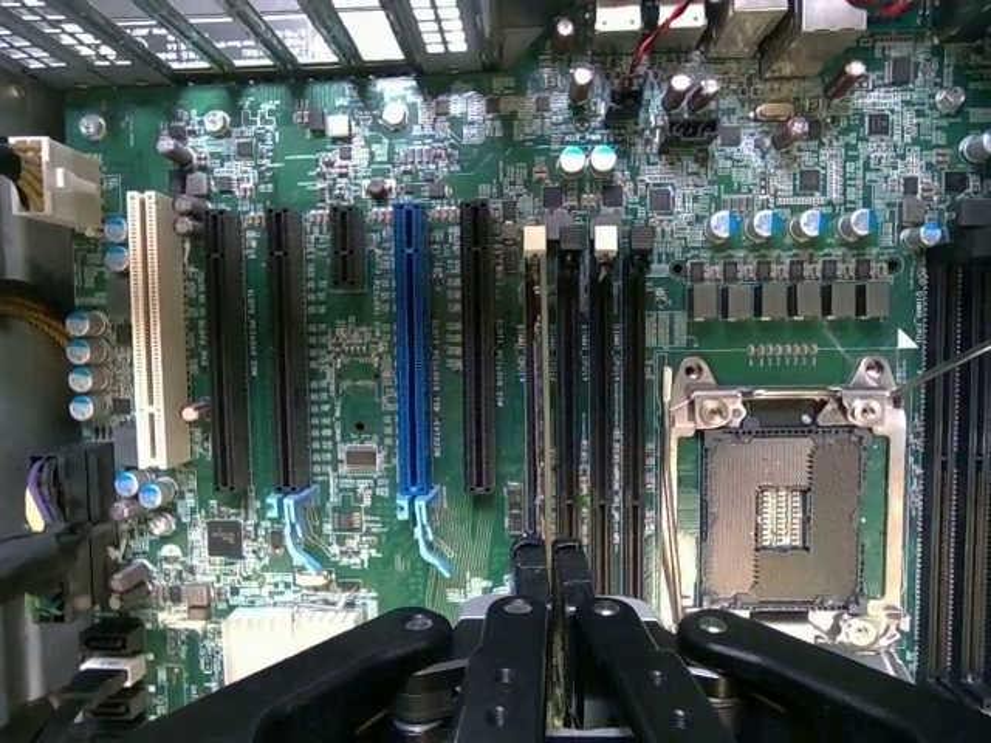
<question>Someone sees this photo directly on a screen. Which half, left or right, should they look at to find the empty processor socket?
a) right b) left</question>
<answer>a</answer>
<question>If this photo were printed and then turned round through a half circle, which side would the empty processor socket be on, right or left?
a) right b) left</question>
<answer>b</answer>
